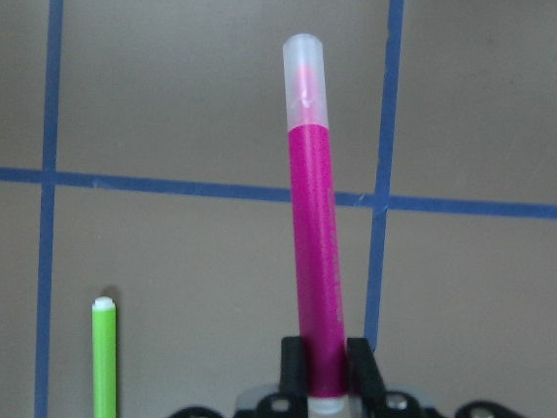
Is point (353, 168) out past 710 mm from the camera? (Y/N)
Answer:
N.
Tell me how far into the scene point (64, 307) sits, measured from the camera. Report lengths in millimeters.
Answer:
That's 337 mm.
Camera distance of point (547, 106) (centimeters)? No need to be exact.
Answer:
It's about 31 cm away.
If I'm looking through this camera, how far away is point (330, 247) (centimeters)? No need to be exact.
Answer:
It's about 15 cm away.
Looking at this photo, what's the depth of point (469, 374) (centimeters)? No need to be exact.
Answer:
It's about 32 cm away.
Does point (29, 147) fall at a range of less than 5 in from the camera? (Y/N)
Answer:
N.
